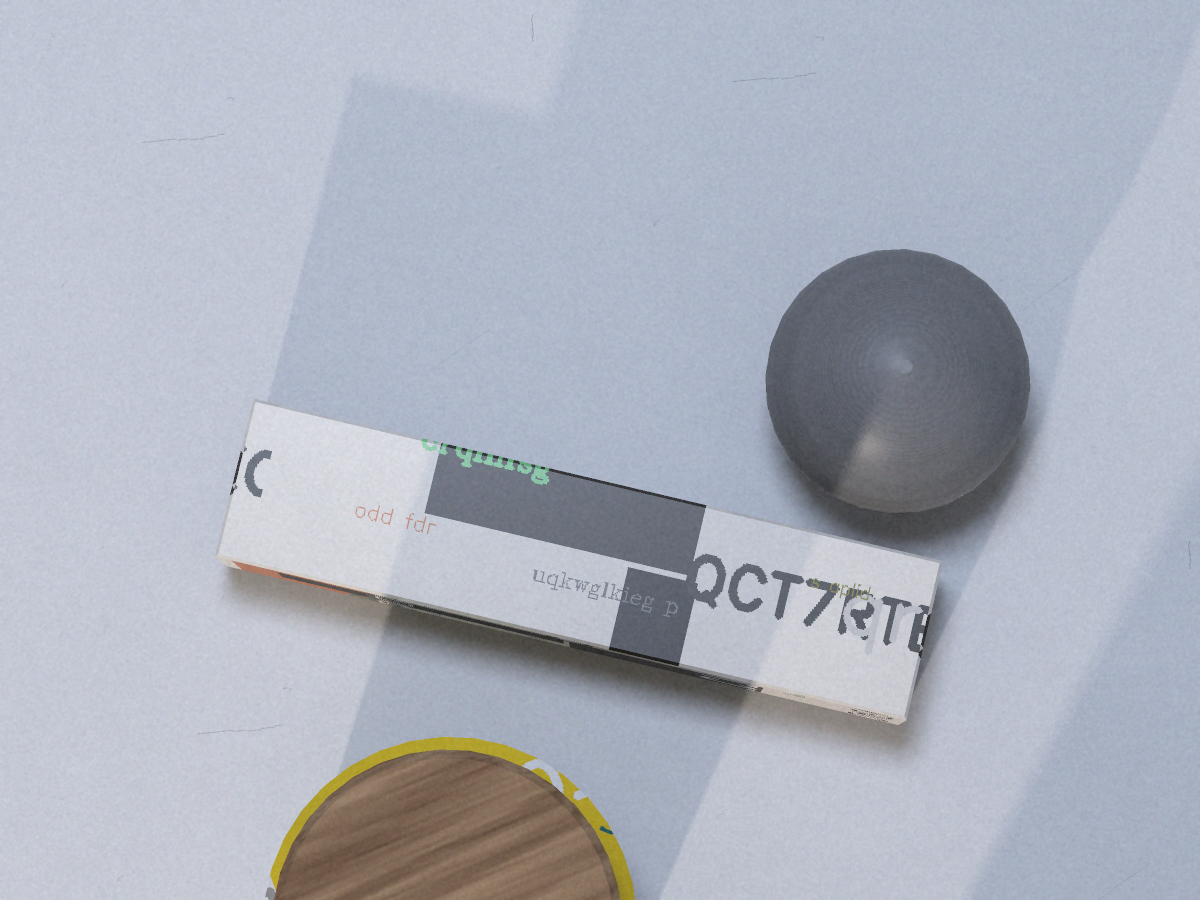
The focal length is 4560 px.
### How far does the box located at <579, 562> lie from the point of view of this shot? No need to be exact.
114 centimetres

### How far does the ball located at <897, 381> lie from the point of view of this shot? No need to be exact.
112 centimetres

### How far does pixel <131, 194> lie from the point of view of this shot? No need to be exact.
119 centimetres

